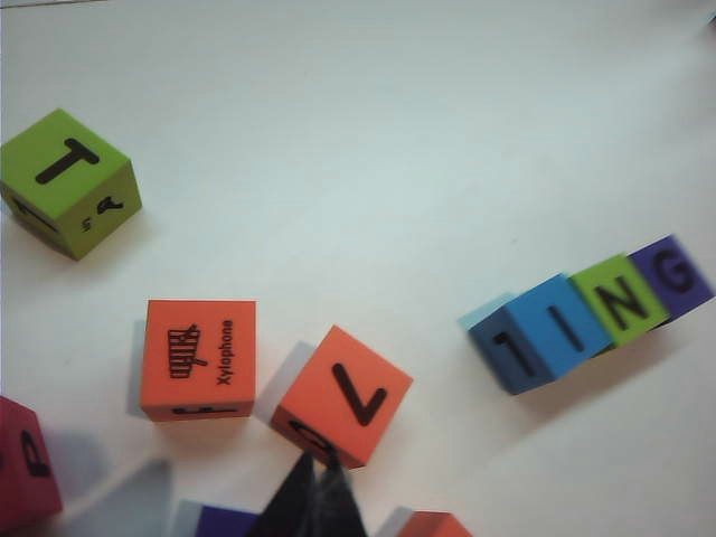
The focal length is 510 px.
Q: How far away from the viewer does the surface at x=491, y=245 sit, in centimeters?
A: 37.7 cm
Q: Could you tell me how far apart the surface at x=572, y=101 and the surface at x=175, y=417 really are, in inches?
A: 16.6 in
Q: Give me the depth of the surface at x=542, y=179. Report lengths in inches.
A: 16.4 in
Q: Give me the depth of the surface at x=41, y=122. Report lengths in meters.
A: 0.272 m
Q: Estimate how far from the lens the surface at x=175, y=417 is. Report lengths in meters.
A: 0.263 m
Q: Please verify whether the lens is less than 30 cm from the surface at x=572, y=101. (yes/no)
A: No
